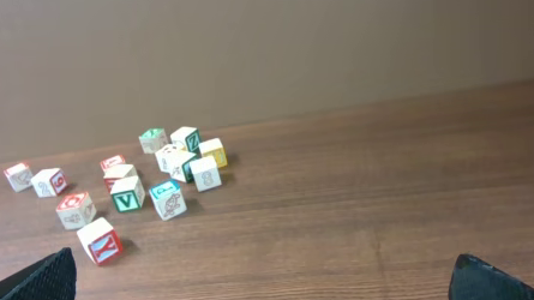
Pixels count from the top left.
### If you're looking at the pale pretzel-marked cube at (203, 166) in the image and want to look at the pale wooden cube at (76, 210) next, which way do you shift your gaze, left or right? Return JSON.
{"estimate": "left"}

### If a divider is placed between the pale wooden cube at (76, 210) and the pale pretzel-marked cube at (203, 166), on which side of it in the image does the pale wooden cube at (76, 210) end up, left or right? Return JSON.
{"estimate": "left"}

